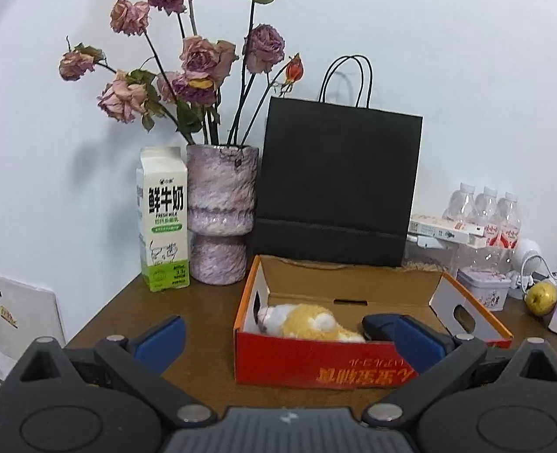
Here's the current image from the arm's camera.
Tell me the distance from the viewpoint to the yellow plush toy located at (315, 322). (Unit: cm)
Roughly 32.0cm.

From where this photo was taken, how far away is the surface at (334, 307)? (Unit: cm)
52.0cm, roughly.

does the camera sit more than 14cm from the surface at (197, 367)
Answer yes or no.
Yes

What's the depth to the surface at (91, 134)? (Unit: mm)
It's about 628mm away.

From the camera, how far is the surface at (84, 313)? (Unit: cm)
About 74.0cm.

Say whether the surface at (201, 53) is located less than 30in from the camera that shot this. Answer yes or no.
Yes

